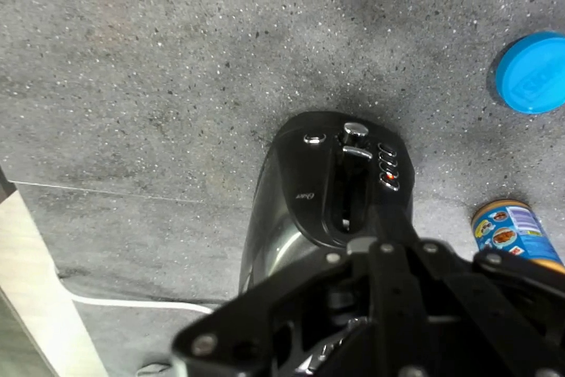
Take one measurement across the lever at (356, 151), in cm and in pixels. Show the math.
Real size: about 2.7 cm
Edge pixels: (342, 148), (372, 155)
Apparent size = sqrt((372 - 342)^2 + (155 - 148)^2) = 31 px
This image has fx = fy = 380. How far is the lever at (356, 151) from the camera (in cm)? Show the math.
Distance = focal length * real size / apparent size = 380 * 2.7 / 31 = 33.1 cm
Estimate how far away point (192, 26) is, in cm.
35.6
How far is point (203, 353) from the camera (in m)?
0.08
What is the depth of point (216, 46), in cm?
36.5
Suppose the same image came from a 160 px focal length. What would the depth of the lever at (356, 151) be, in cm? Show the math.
Distance = focal length * real size / apparent size = 160 * 2.7 / 31 = 13.9 cm
